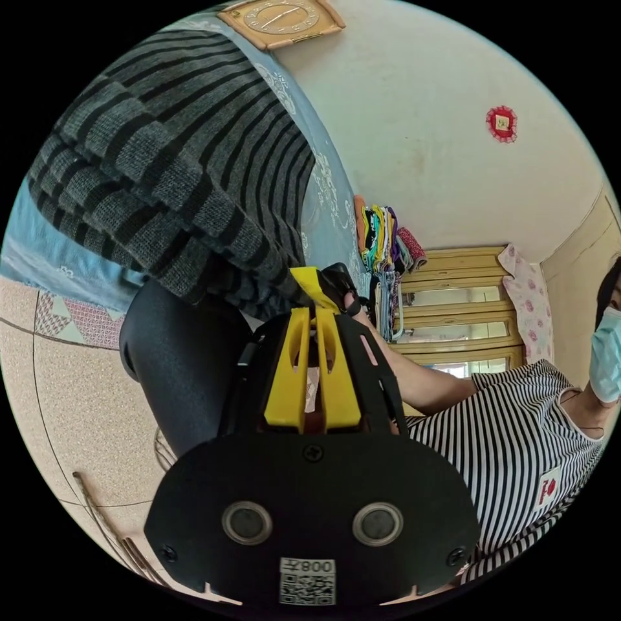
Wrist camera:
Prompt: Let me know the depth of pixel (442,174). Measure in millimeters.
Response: 814 millimeters

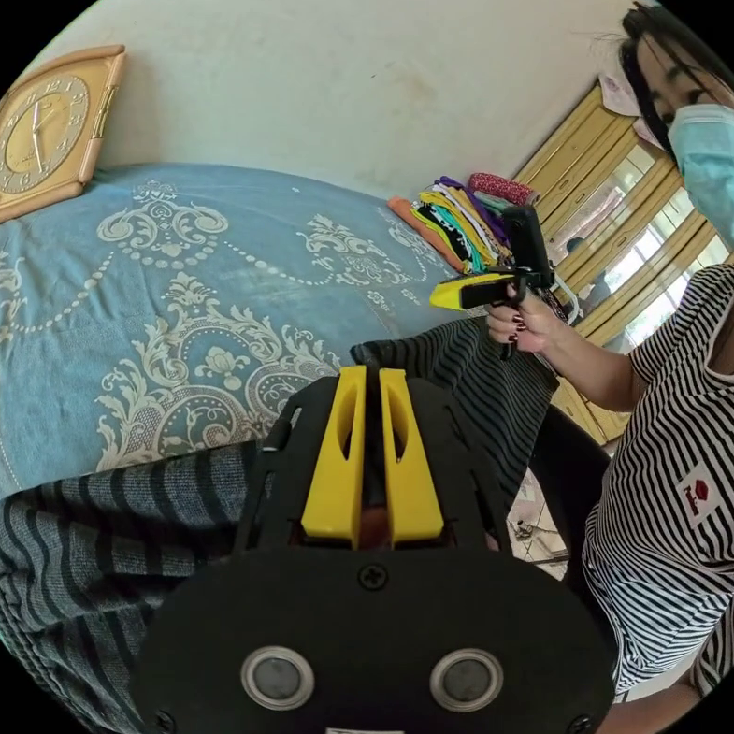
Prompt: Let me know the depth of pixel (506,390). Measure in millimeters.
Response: 479 millimeters

